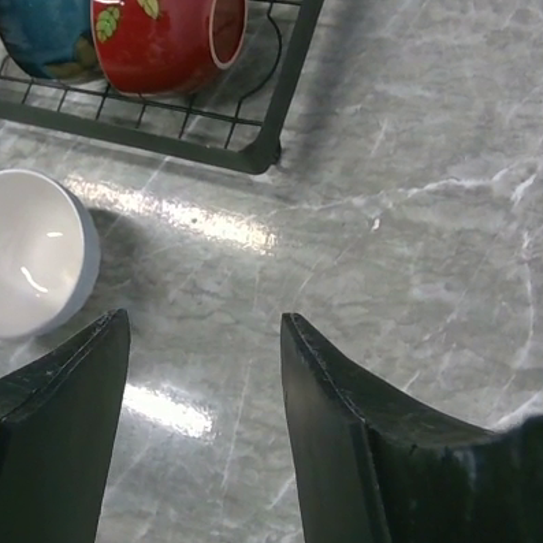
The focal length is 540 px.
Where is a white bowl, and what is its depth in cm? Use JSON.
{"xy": [17, 245], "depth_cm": 43.8}
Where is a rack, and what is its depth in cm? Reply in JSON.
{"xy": [227, 126], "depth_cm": 40.1}
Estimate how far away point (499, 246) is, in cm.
33.8
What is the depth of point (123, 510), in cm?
38.2
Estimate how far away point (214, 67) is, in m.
0.339
